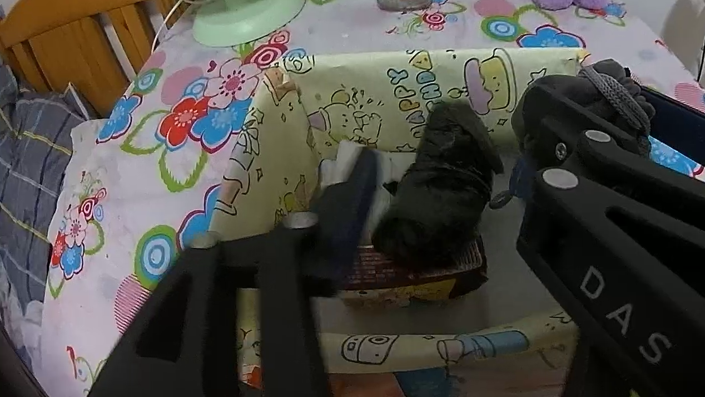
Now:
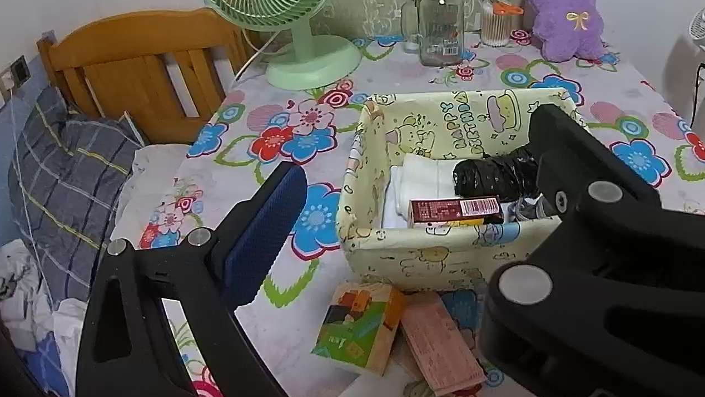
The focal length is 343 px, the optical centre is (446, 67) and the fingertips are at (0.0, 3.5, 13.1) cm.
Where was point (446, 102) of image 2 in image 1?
[396, 69]
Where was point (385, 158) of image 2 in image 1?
[308, 153]
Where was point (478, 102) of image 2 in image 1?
[449, 68]
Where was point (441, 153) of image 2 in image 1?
[392, 144]
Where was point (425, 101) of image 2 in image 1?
[363, 66]
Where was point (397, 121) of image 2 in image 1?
[321, 98]
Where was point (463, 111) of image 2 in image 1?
[424, 82]
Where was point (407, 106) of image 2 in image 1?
[336, 74]
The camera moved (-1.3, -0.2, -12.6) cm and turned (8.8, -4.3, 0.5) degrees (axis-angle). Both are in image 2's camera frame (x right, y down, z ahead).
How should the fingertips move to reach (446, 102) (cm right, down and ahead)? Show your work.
Match in image 1: (396, 69)
Lens distortion: small
With the camera's turn undone = (396, 69) rotated by (-8.8, 4.3, -0.5) degrees = (422, 122)
Shift in x = 422 - 446 = -24 px
Pixels from centre = 422 - 446 = -24 px
Depth = (focal length · move right - pixels from centre · move ahead) / shift = (343 · (-1.3) - (-24) · (-12.6)) / (-24) = (-445.9 - 302.4) / (-24) = -748.3 / (-24) = 31.2 cm
Right of the camera = (x - centre x) · depth / focal length = (446 - 446) · 31.2 / 343 = 0.0 cm
Down from the camera = (y - centre y) · depth / focal length = (102 - 67) · 31.2 / 343 = 3.2 cm
Offset = (right, down, depth) - fingertips = (0.0, 3.2, 31.2) - (0.0, 3.5, 13.1) = (0.0, -0.3, 18.1) cm
Is that point where the fingertips would close? no
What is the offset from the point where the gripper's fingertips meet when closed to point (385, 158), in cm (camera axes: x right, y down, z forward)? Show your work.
Match in image 1: (308, 153)
Lens distortion: too large to triangulate
Estimated depth ≈ 32.5 cm
Right of the camera ≈ -6.0 cm
Down from the camera ≈ 9.0 cm
Offset = (right, down, depth) - fingertips = (-6.0, 9.0, 32.5) - (0.0, 3.5, 13.1) = (-6.0, 5.5, 19.4) cm
Is that point where the fingertips would close? no
